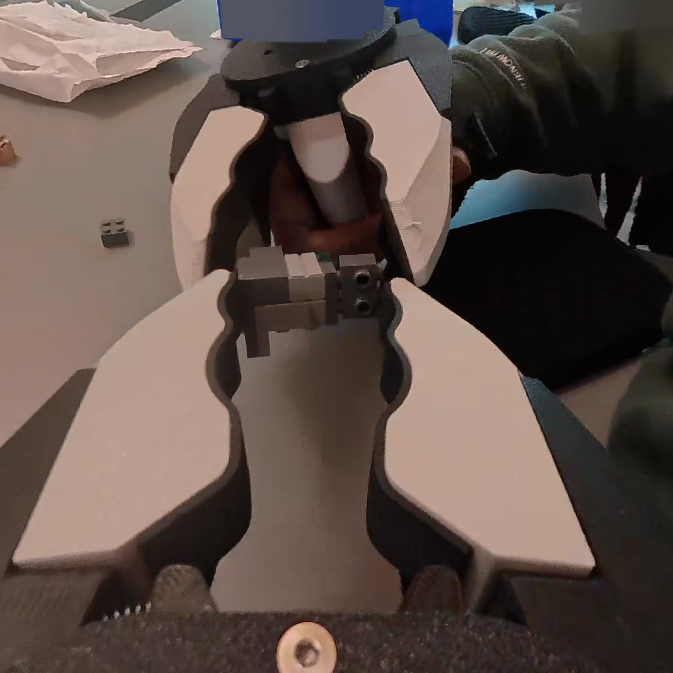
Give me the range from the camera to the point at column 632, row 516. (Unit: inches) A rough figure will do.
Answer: 3in
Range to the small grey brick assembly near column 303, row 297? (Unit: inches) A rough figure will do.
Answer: 5in
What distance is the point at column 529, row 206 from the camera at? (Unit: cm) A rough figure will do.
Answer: 40cm
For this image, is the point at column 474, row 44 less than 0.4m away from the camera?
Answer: yes
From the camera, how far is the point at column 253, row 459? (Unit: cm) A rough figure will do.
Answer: 23cm
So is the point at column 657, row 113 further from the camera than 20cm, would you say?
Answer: yes
